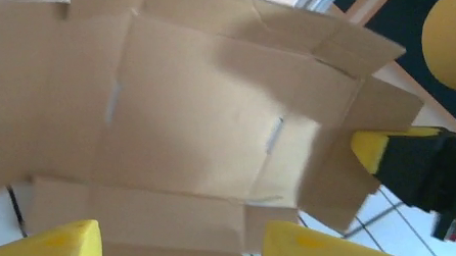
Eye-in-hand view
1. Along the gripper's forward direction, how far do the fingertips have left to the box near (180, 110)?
21.7 cm
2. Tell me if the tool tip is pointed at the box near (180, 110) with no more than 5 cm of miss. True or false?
false
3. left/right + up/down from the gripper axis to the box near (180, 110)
0.2 cm right; 8.5 cm down
